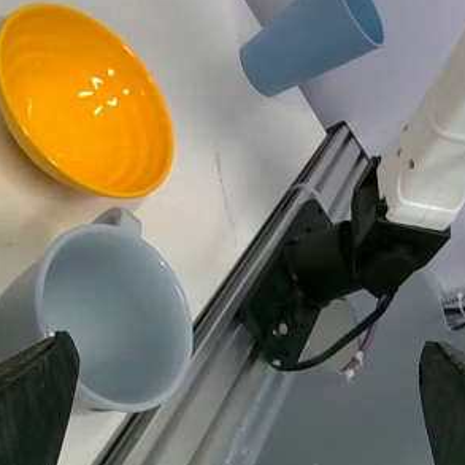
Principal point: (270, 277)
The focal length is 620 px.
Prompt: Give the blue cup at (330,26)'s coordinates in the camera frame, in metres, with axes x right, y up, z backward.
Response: [0.055, 0.229, -0.566]

